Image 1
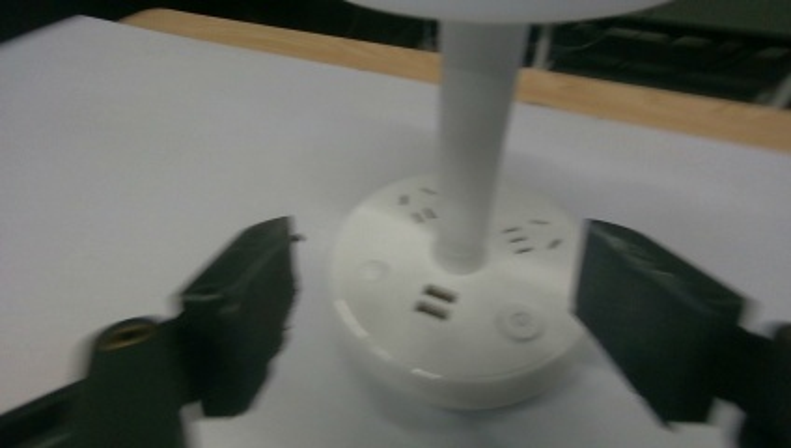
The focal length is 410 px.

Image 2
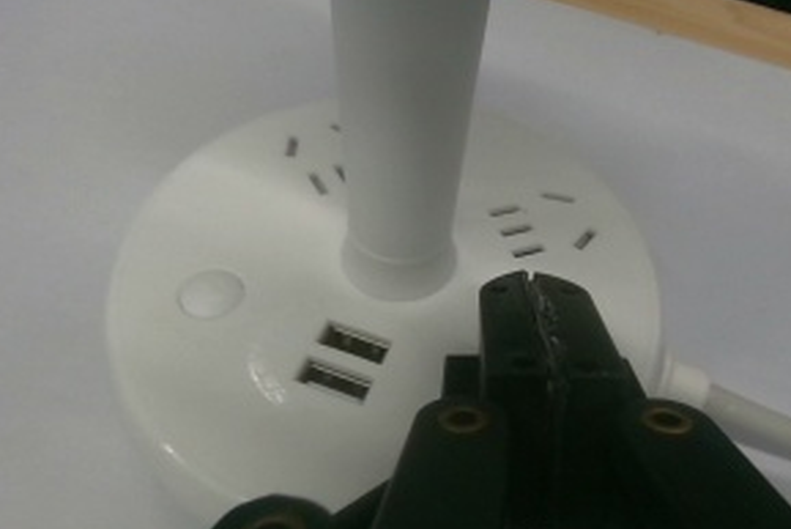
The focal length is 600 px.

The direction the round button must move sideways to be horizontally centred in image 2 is right.
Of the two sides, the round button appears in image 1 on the right.
